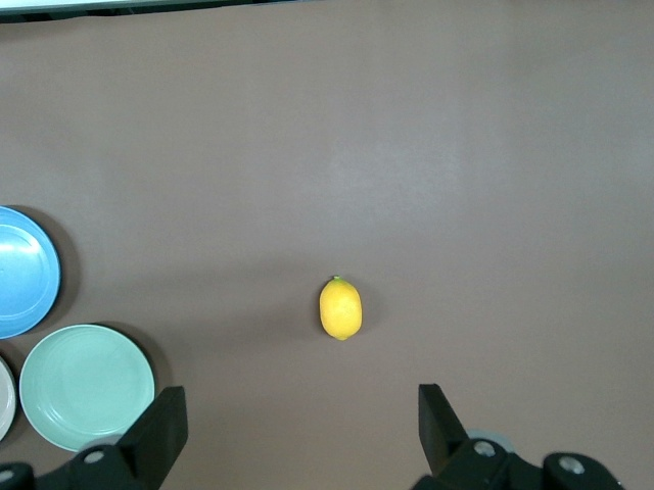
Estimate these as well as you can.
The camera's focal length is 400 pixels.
Input: Need the lemon near (341, 315)'s length.
(A) 0.089 m
(B) 0.054 m
Output: A
Input: For my lab report, what is the width of the lemon near (341, 315)?
(A) 0.059 m
(B) 0.090 m
Output: A
Input: If I'm looking through this camera, how far away is the blue plate near (31, 271)?
(A) 0.281 m
(B) 0.065 m
(C) 0.585 m
(D) 0.135 m
Output: C
Input: Estimate the distance that separates the lemon near (341, 315) and the blue plate near (31, 271).
(A) 0.468 m
(B) 0.962 m
(C) 4.075 m
(D) 1.980 m
Output: A
